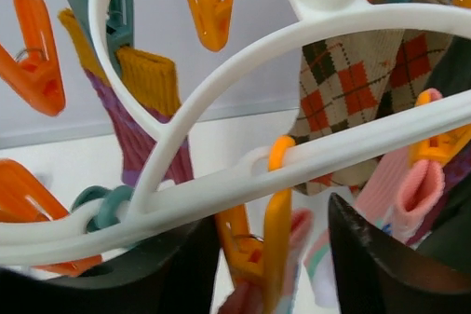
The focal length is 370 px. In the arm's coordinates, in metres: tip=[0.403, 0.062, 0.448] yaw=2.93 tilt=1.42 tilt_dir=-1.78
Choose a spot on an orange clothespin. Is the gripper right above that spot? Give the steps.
Orange clothespin: pixel (38, 66)
Where the gripper would land: (274, 198)
Offset right in the picture ≈ -0.102 m
Offset up in the picture ≈ 0.051 m
Picture right, in the arm's axes = (cos(yaw), sin(yaw)) = (cos(2.93), sin(2.93)) = (-0.978, 0.210)
Picture up, in the arm's axes = (-sin(yaw), cos(yaw)) = (-0.210, -0.978)
Move = offset right × picture right + offset up × picture up = -0.102 × (-0.978, 0.210) + 0.051 × (-0.210, -0.978) = (0.089, -0.071) m
New position = tip + move = (0.403, 0.062) + (0.089, -0.071) = (0.492, -0.009) m
Distance to move = √(0.089² + (-0.071)²) = 0.114 m
Lined up (within 0.02 m)? 0.114 ≥ 0.02, so no
